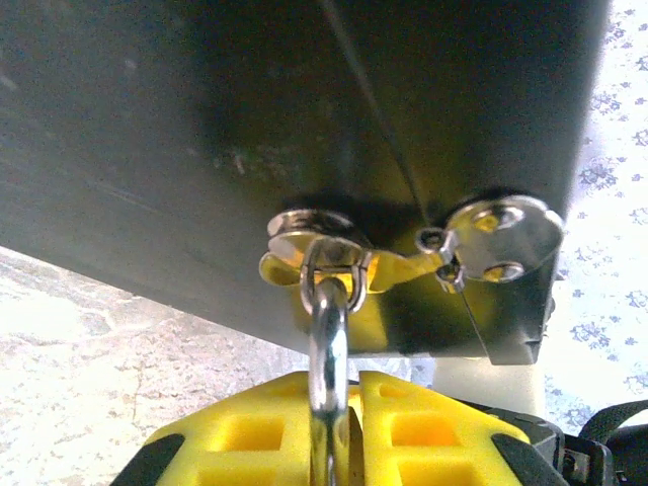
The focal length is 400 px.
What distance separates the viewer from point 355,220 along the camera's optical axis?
0.242 ft

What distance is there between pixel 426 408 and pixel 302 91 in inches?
2.24

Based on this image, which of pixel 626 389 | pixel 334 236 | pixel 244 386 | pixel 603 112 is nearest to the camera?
pixel 334 236

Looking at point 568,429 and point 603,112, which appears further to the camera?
point 603,112

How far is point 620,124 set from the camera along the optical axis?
58.1 centimetres

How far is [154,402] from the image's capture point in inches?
5.75

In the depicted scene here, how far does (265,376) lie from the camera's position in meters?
0.214

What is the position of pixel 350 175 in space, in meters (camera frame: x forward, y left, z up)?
(0.066, -0.004, 0.011)

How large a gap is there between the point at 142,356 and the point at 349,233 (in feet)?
0.343

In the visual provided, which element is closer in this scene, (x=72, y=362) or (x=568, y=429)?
(x=72, y=362)

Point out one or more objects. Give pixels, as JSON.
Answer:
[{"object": "hasp", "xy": [405, 265]}, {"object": "padlock", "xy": [326, 334]}]

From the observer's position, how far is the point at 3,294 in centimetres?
10.0

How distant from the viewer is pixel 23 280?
4.07 inches

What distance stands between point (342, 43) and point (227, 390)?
0.174 meters

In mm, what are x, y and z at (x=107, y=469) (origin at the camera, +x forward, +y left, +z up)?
(130, 73, -75)

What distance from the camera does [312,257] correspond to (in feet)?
0.255

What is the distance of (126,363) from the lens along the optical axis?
134 mm
